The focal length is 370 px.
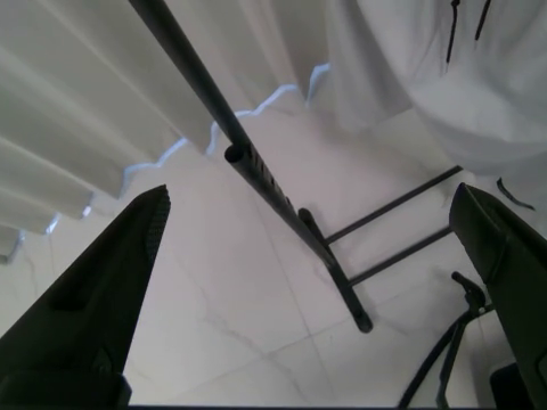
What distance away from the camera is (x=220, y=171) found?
1340mm

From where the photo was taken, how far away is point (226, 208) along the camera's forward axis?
128.1 centimetres

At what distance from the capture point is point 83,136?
120.9 cm

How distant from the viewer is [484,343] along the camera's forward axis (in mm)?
719

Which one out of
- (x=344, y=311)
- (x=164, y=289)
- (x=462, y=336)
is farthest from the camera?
(x=164, y=289)

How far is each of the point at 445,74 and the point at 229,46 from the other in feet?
2.533

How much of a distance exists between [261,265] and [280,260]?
65 millimetres

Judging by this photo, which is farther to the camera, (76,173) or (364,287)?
(76,173)

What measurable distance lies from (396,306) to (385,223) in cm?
24.3

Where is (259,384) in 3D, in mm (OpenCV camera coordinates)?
(-39, 514, 1049)

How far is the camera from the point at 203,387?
109.0 centimetres

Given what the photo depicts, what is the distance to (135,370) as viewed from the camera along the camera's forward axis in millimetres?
1167

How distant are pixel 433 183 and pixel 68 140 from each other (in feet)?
3.755

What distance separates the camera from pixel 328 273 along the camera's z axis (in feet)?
3.615

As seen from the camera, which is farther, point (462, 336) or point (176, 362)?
point (176, 362)

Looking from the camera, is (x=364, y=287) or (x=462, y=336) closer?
(x=462, y=336)

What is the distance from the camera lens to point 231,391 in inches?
41.86

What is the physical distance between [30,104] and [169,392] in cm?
92.7

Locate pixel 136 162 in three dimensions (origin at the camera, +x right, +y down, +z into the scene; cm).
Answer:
(-52.2, -16.2, 141.8)

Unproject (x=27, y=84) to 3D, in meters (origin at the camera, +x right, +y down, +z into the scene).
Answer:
(-0.645, -0.317, 0.976)

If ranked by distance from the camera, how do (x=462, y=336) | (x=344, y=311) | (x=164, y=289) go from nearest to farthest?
(x=462, y=336) < (x=344, y=311) < (x=164, y=289)

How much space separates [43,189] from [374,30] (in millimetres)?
1222

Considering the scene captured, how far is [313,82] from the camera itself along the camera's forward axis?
4.468 feet
